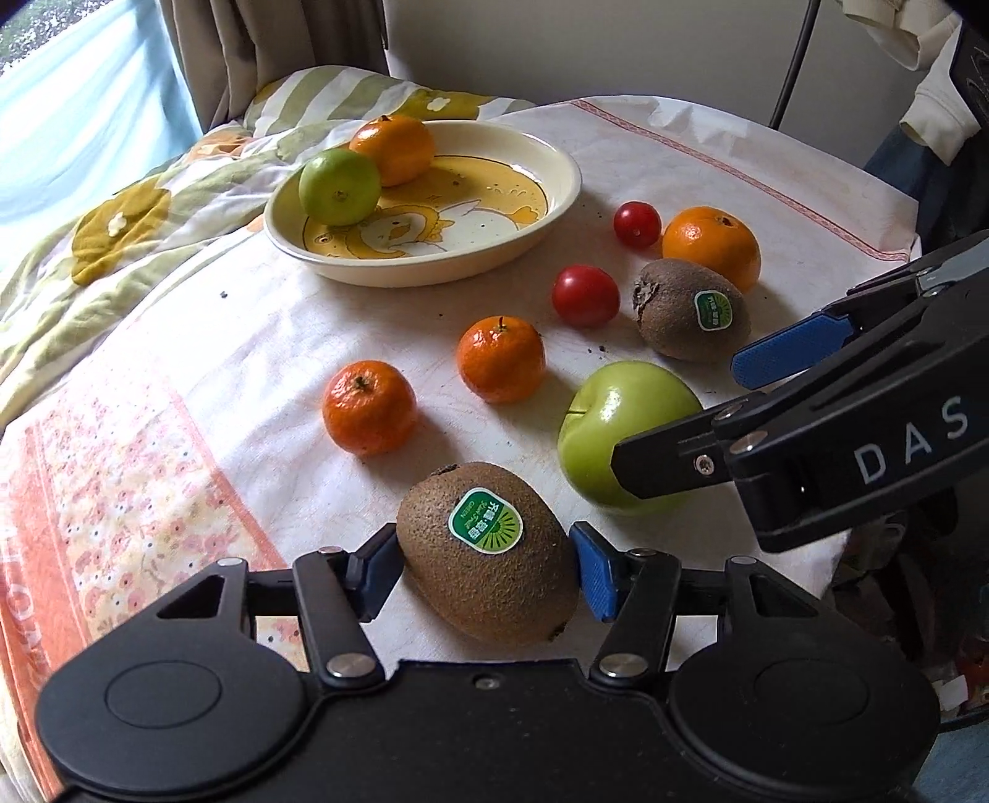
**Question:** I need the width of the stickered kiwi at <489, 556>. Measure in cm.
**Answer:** 4.7 cm or so.

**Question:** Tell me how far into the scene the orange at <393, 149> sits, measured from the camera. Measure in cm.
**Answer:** I'd say 26.5 cm.

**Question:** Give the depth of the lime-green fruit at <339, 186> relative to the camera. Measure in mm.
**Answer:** It's 239 mm away.

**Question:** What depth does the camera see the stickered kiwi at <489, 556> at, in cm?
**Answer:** Around 12.3 cm.

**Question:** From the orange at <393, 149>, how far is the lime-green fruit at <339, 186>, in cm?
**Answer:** The distance is about 5.7 cm.

